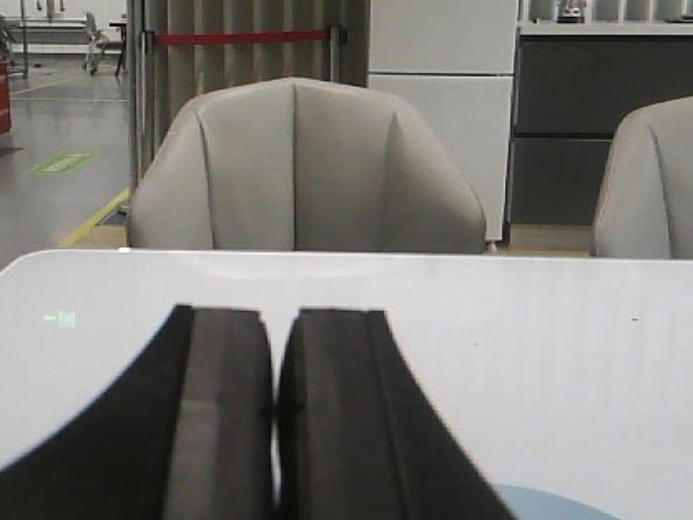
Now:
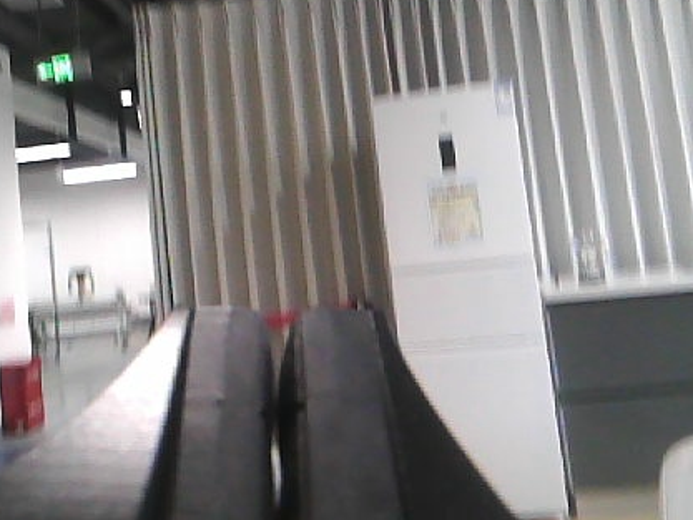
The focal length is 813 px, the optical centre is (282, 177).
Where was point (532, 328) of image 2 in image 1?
[502, 64]
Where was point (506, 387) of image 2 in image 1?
[466, 116]
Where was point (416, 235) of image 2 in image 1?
out of view
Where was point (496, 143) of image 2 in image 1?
out of view
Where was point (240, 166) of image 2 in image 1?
out of view
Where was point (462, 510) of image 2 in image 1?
on the gripper
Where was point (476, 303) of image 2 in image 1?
[452, 30]
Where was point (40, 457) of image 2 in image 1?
on the gripper
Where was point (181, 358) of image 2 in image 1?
on the gripper
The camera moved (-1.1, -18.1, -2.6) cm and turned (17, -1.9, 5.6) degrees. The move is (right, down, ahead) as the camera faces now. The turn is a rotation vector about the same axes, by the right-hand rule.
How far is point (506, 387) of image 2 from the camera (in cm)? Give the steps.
In image 1: (466, 116)
Lens distortion: small
Without the rotation = (466, 116) rotated by (-17, 1.9, -5.6) degrees = (503, 341)
Shift in y = 341 − 387 = -46 px
Pixels from centre = 341 − 177 = 164 px
Depth = (focal length × move down − pixels from centre × move ahead) ÷ shift = (813 × (-18.1) − 164 × (-2.6)) ÷ (-46) = (-14715.3 − (-426.4)) ÷ (-46) = -14288.9 ÷ (-46) = 310.6 cm
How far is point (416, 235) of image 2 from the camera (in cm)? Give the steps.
In image 1: out of view, so can't triangulate
Depth ≈ 316.8 cm
